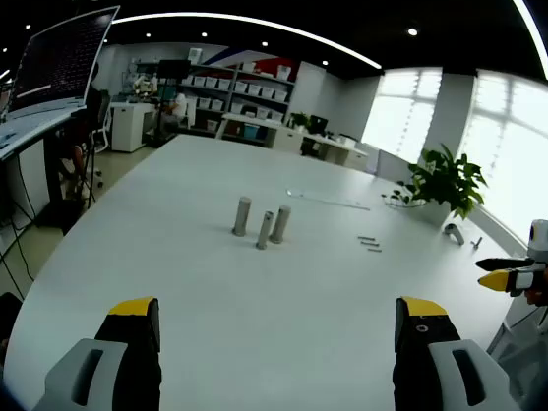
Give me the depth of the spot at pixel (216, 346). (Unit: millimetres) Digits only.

166

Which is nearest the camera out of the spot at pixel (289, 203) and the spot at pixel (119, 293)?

spot at pixel (119, 293)

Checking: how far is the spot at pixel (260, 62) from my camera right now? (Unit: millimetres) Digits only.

4229

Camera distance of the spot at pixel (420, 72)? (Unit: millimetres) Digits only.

2386

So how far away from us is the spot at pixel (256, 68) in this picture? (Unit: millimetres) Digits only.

4265

